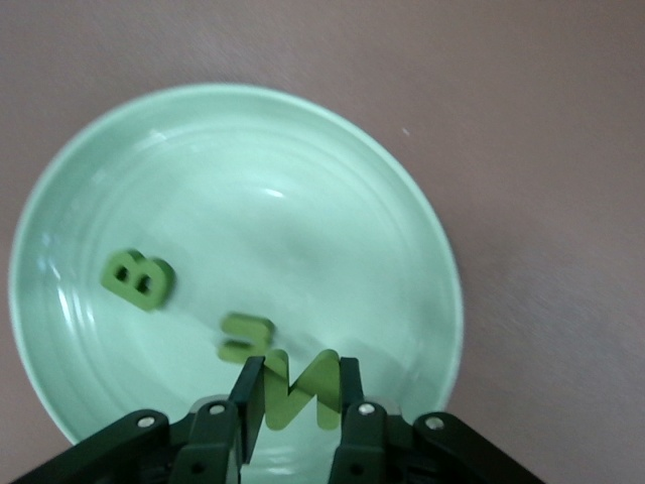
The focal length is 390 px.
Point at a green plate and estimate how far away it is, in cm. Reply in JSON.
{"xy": [283, 217], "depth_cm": 18.3}
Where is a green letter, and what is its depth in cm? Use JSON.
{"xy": [135, 277], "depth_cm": 18.5}
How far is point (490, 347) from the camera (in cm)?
19.1
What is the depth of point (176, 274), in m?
0.192
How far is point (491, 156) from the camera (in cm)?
17.5
